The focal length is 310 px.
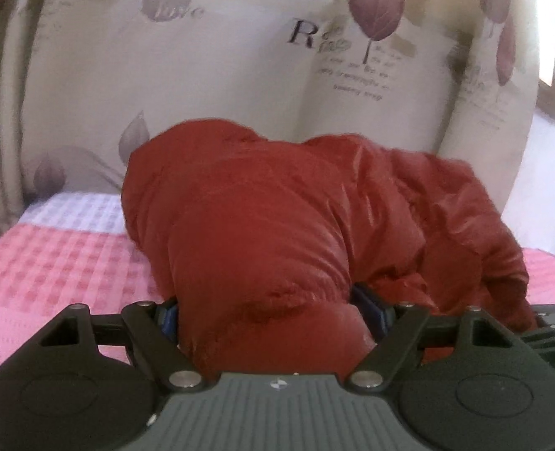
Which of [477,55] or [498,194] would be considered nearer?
[477,55]

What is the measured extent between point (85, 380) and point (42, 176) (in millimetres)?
503

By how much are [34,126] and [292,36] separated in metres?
0.42

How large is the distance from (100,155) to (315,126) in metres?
0.34

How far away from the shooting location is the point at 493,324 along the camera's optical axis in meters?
0.07

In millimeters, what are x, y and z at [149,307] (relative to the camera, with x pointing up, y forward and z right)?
(-29, 100, -45)

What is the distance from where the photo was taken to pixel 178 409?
5.1 centimetres

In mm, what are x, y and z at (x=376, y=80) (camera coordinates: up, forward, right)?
(206, 392, 140)

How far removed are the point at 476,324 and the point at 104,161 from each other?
524mm

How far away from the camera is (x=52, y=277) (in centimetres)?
23.5

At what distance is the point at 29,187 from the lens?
1.291 ft

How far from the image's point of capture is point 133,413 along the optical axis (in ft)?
0.15

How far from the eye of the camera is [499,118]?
439 millimetres

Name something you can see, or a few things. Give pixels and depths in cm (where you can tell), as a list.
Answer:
- puffy red jacket (281, 229)
- cream curtain (240, 63): 41.0 cm
- pink bed cover (53, 262): 25.7 cm

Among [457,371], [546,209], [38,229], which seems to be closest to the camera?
[457,371]

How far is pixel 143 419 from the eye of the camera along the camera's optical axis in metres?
0.05

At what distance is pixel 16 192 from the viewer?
372mm

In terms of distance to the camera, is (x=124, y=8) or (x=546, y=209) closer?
(x=124, y=8)
